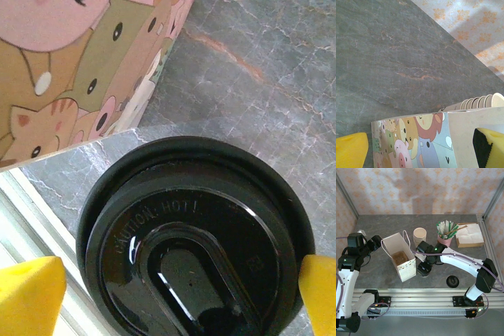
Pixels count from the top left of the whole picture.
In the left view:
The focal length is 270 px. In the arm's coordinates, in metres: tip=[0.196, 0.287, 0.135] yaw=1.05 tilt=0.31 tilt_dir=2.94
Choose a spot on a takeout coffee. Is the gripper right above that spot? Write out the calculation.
Takeout coffee: pixel (192, 246)
Where the gripper would land: (181, 268)
Offset right in the image ≈ 0.004 m
Offset up in the image ≈ 0.009 m
Image right, in the arm's axes = (cos(yaw), sin(yaw)) = (cos(1.05), sin(1.05)) = (0.498, 0.867)
Image up, in the arm's axes = (-sin(yaw), cos(yaw)) = (-0.867, 0.498)
Move = offset right × image right + offset up × image up = 0.004 × (0.498, 0.867) + 0.009 × (-0.867, 0.498) = (-0.006, 0.008) m
Target = tip + move = (0.196, 0.287) + (-0.006, 0.008) = (0.190, 0.295) m
Length of the move = √((-0.006)² + 0.008²) = 0.010 m
Lined up (within 0.02 m)? 0.010 < 0.02, so yes
